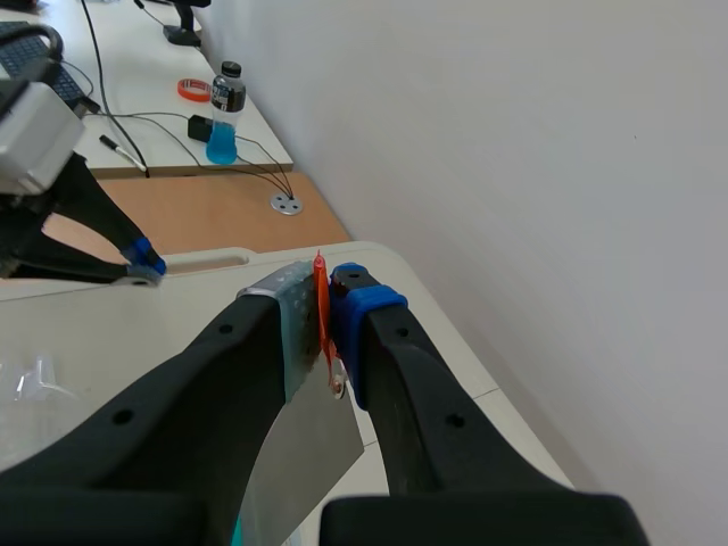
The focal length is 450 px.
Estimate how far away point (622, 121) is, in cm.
50.7
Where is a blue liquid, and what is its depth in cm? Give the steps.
Pixel: (221, 145)
Edges: (221, 123), (221, 164)
Size in the image = 164 - 123 = 41 px
Physical size ≈ 9.0 cm
Depth = focal length × physical size / size in the image = 450 × 9.0 / 41 = 98.8 cm
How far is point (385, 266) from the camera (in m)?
0.618
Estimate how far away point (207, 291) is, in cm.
49.4
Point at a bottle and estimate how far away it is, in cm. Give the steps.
Pixel: (229, 90)
Edges: (221, 164), (232, 61)
Size in the image = √((232 - 221)² + (164 - 61)²) = 104 px
Physical size ≈ 22.6 cm
Depth = focal length × physical size / size in the image = 450 × 22.6 / 104 = 97.8 cm
